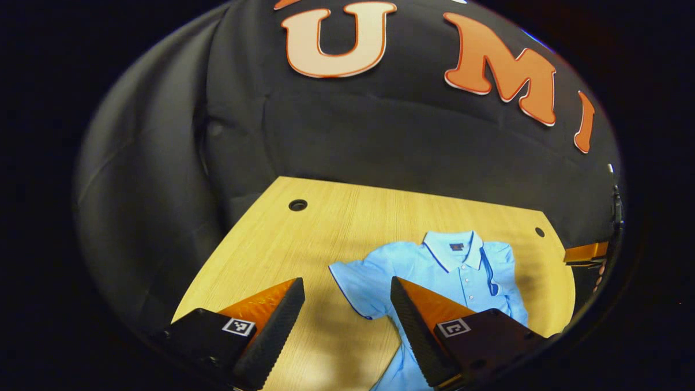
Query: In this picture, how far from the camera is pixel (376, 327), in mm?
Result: 223mm.
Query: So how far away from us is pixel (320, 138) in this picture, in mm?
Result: 494mm.
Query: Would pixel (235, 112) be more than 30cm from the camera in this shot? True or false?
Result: True.
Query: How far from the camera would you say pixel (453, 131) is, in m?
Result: 0.389m.
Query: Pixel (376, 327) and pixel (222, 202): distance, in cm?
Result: 65.3cm.
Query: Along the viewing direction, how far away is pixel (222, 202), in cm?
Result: 56.9cm.
